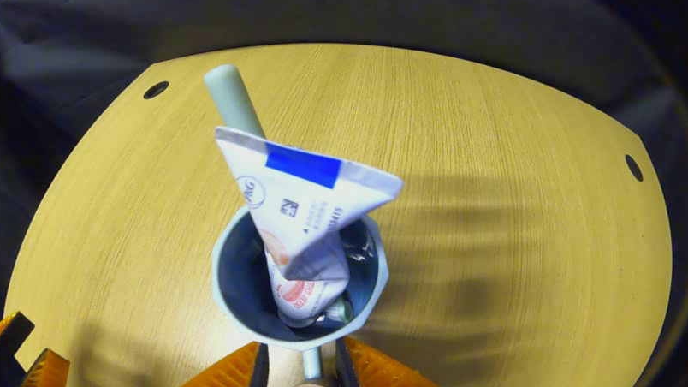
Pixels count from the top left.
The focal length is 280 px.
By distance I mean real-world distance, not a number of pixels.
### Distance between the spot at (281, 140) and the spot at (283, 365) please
259 mm

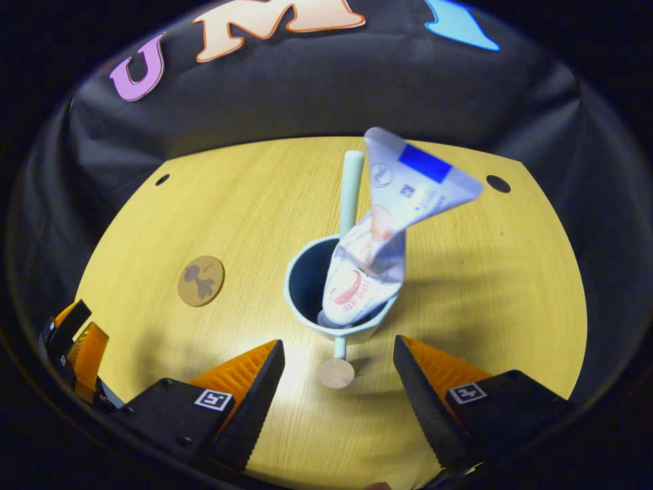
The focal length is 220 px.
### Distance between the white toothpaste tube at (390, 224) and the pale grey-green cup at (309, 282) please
112 mm

